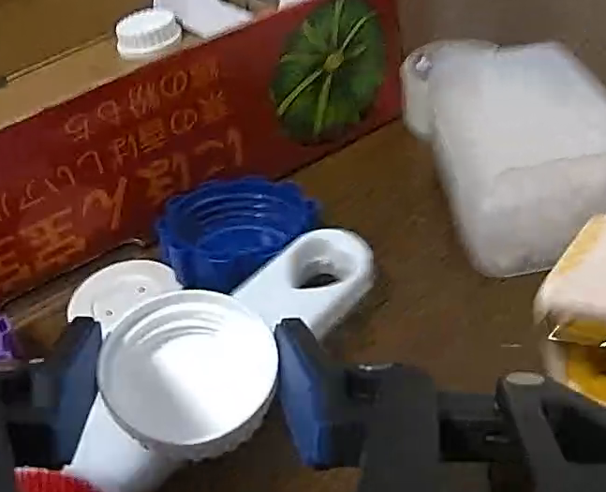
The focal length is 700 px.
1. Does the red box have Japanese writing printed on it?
Yes, it does
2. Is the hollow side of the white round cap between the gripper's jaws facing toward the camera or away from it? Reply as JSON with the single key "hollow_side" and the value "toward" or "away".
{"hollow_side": "toward"}
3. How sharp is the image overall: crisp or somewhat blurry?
Somewhat blurry
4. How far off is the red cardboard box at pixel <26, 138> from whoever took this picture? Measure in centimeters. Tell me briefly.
Around 20 centimeters.
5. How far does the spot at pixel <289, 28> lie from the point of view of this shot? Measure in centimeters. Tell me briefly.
Somewhere near 24 centimeters.
